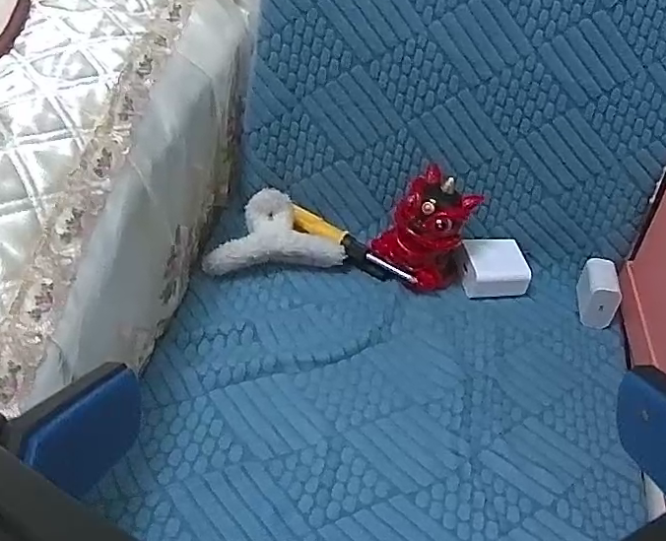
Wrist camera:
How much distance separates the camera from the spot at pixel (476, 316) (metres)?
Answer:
Approx. 0.632 m
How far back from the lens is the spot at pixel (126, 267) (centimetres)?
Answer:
Approx. 48.1 cm
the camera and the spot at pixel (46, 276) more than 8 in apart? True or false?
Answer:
True
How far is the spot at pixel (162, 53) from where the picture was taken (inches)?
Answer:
Approx. 22.7 in
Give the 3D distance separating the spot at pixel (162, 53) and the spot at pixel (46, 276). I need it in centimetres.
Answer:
Approx. 25.1 cm
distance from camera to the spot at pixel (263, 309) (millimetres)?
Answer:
Approx. 609 mm
